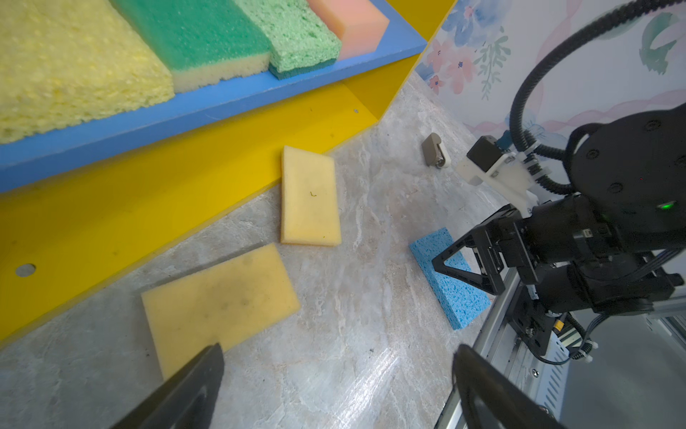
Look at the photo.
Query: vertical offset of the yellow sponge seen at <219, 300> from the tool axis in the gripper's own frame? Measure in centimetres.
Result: 6.6 centimetres down
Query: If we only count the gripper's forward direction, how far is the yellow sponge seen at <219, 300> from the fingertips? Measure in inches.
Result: 3.9 inches
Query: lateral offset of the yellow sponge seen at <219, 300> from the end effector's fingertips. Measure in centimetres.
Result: 10.2 centimetres to the left
